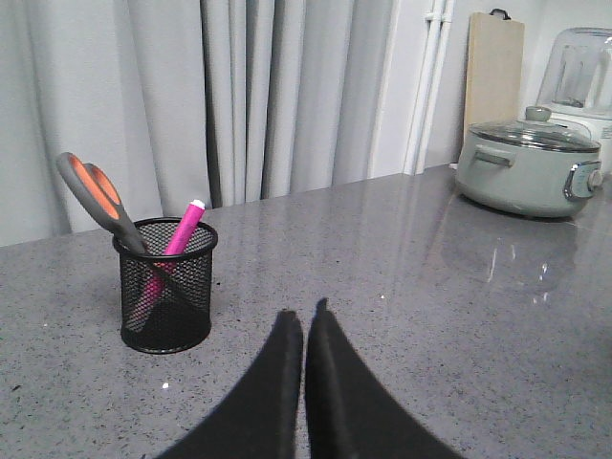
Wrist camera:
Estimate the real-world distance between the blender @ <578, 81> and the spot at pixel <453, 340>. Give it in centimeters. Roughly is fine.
92 centimeters
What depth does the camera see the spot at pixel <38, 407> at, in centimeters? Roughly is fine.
35 centimeters
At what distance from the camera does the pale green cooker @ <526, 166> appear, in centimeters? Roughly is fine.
80 centimeters
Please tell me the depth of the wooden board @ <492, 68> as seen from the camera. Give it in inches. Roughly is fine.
45 inches
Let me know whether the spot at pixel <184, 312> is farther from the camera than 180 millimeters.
yes
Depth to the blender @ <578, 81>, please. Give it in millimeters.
1113 millimeters
